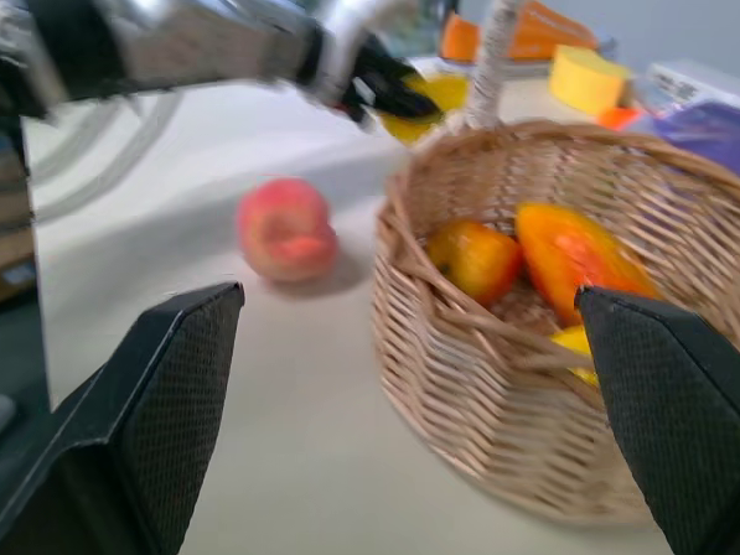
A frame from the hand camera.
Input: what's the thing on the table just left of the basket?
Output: It's a round pinkish-red fruit that looks like a peach.
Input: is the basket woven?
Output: Yes, it's woven.
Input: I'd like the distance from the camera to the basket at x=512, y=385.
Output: About 17.4 cm.
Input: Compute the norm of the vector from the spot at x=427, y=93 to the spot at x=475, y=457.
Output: About 27.8 cm.
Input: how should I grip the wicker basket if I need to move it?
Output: By the handle, keeping it level.
